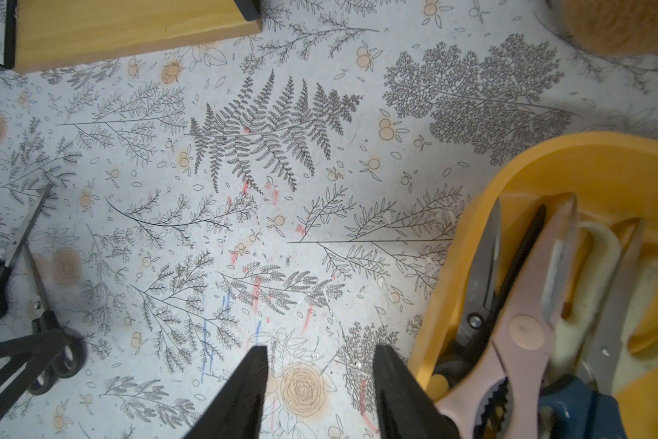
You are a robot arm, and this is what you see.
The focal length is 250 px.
<question>you're the gripper. is the black scissors @ 66,364 less than 0.1 meters from your fingertips? (yes/no)</question>
<answer>no</answer>
<question>How far should you strafe to line up with the shallow yellow-orange plastic storage box @ 607,170?</question>
<answer>0.143 meters to the right</answer>
<question>What's the distance from my viewpoint to the shallow yellow-orange plastic storage box @ 607,170?</question>
<answer>0.124 meters</answer>
<question>Tell me whether the shallow yellow-orange plastic storage box @ 607,170 is above or below the gripper axis in the wrist view, and how far.</question>
<answer>0.052 meters up</answer>
